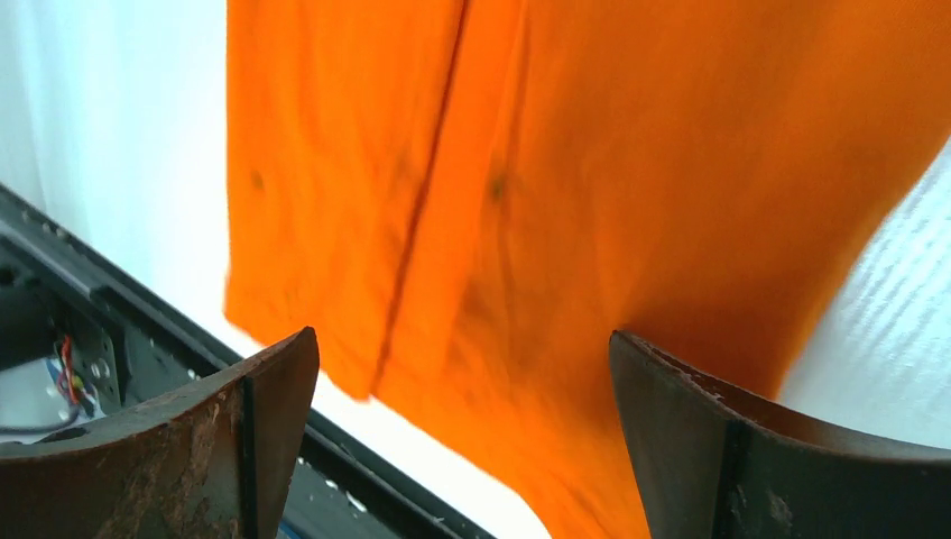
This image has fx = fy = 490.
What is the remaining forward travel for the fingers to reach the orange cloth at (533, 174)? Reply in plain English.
Only counting the approach direction, the orange cloth at (533, 174) is forward of the fingertip plane by 39 millimeters.
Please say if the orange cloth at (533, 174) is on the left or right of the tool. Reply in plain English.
In this image, the orange cloth at (533, 174) sits on the gripper's right.
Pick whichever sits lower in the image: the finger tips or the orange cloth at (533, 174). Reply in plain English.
The finger tips are lower in the image.
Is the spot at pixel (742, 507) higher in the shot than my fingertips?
No.
